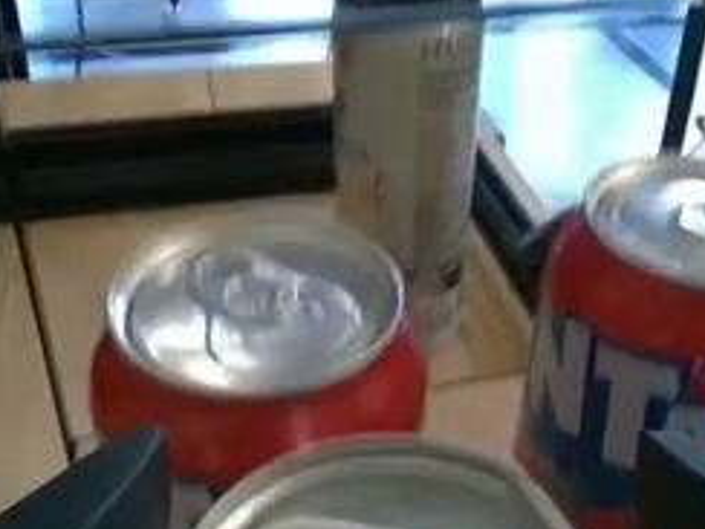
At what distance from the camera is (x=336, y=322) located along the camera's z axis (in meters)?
0.169

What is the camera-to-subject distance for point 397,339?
16.9cm

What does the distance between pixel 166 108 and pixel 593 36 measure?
9.081ft

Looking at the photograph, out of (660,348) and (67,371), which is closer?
(660,348)

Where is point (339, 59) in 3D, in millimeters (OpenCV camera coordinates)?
(-5, -75, 352)

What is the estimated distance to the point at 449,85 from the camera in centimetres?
34.8

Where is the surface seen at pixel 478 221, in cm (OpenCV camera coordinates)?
(6.9, -2.3, 51.8)

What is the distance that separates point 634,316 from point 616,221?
0.022 metres

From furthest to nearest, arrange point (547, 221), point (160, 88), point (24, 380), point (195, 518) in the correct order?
point (160, 88) → point (547, 221) → point (24, 380) → point (195, 518)

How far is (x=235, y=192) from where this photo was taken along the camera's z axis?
0.527m

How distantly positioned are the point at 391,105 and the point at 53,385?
18.6 centimetres

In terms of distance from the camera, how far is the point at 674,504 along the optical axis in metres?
0.095

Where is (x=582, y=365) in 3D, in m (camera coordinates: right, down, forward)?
(0.049, 0.022, 0.200)

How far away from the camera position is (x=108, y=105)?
0.585 m

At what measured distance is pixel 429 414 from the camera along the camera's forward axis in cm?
32.2

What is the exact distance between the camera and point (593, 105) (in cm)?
268.4

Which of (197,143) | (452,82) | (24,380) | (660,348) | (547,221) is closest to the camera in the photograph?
(660,348)

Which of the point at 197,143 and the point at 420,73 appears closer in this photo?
the point at 420,73

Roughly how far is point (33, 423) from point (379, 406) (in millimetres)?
258

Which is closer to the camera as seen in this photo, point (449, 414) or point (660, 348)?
point (660, 348)

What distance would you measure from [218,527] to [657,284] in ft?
0.358

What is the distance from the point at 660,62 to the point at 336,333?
300.6cm

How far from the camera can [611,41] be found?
3075 mm
